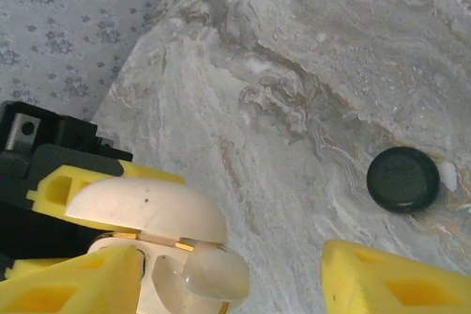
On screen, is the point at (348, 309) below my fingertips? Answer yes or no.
yes
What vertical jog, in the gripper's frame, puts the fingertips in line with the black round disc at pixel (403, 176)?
down: 7.6 centimeters
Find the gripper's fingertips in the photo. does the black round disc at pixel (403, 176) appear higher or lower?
higher
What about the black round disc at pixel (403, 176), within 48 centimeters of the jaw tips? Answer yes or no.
yes
